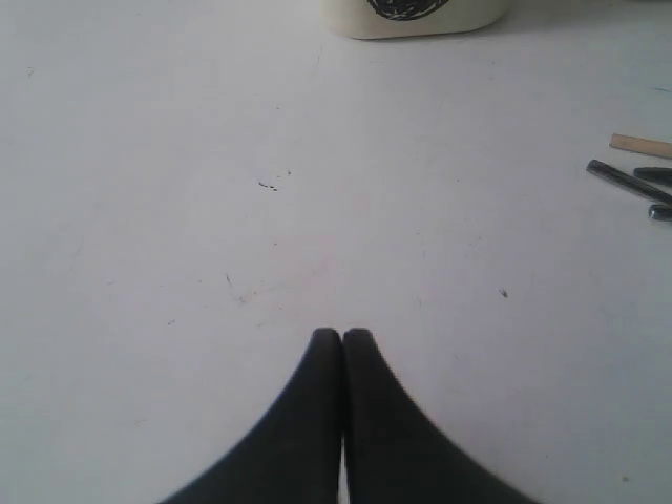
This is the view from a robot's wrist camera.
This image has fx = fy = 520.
For this image, determine the depth of the spot at (229,407). A rough figure will do.
9 inches

the camera and the spot at (399,25) less than 30 inches apart? Write 1 for yes and 0 for no.
1

Say the depth of the spot at (269,57). A rough figure will do.
16 inches

Is distance camera to the spot at (506,470) smaller than 11 inches? Write 1 for yes and 0 for no.
1

How far apart, point to point, are the spot at (279,100) and the spot at (506,470)? A rough figure will do.
11 inches

The spot at (229,407) is how far from the spot at (269,57)? A rough figure will do.
11 inches

The spot at (183,366) from the spot at (399,25), distance? A rough figure will do.
12 inches

